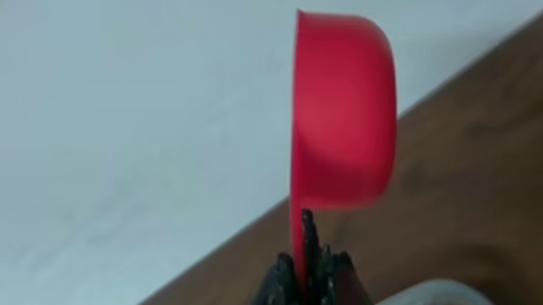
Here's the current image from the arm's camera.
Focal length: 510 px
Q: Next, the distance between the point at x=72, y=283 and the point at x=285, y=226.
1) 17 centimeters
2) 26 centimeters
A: 2) 26 centimeters
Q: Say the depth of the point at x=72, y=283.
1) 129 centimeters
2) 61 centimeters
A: 2) 61 centimeters
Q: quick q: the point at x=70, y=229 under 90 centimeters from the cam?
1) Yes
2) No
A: 1) Yes
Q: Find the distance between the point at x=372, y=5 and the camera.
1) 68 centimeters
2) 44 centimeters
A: 2) 44 centimeters
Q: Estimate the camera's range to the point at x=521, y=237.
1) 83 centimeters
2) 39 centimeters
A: 2) 39 centimeters
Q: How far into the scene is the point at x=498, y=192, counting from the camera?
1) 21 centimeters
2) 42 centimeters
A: 2) 42 centimeters
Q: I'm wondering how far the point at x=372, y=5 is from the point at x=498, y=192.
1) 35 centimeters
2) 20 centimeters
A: 2) 20 centimeters
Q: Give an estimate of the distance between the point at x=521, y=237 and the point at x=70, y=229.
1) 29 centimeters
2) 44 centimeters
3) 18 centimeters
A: 2) 44 centimeters
